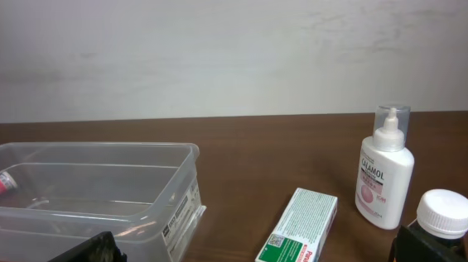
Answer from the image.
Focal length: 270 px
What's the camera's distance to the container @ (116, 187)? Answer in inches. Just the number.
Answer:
15.4
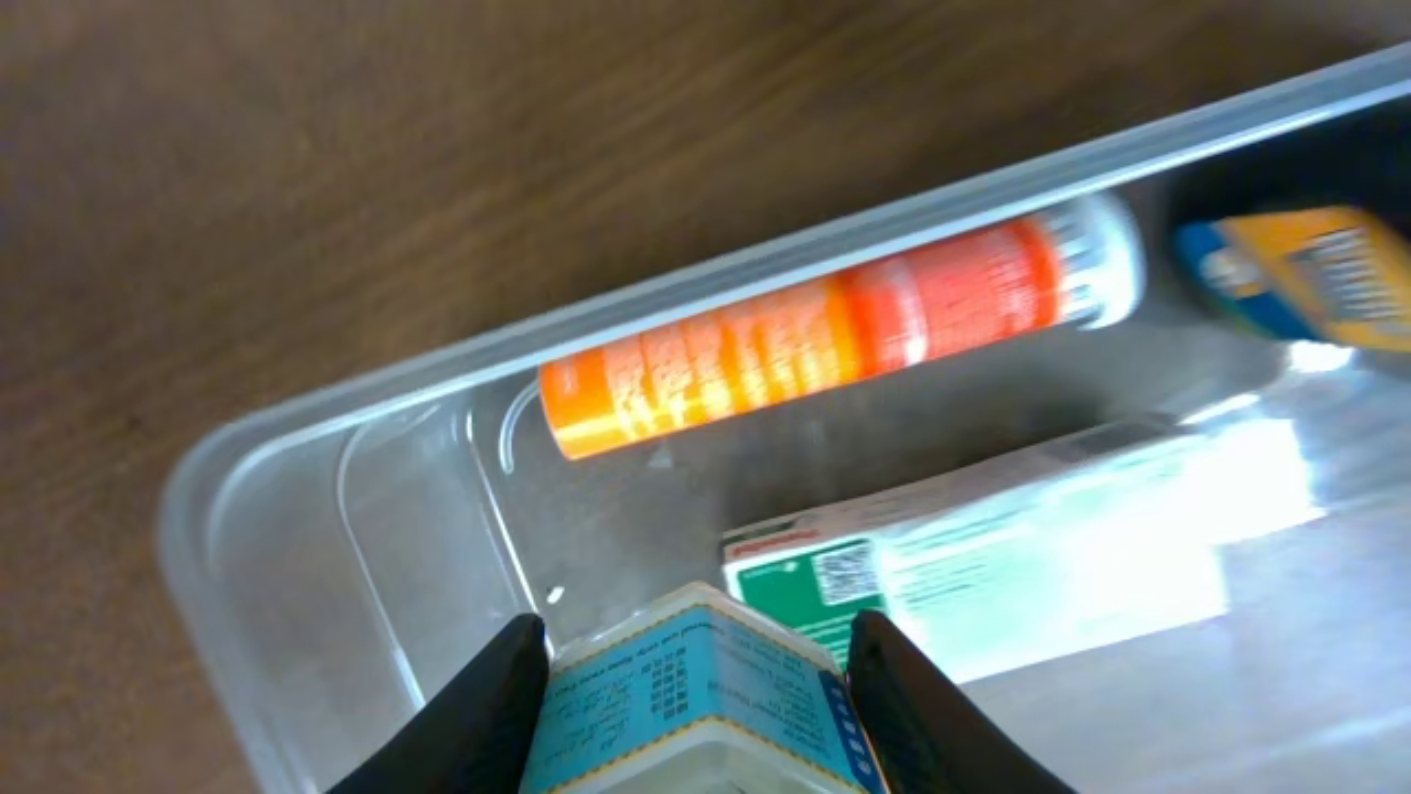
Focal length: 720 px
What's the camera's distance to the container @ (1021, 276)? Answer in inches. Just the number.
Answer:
6.2
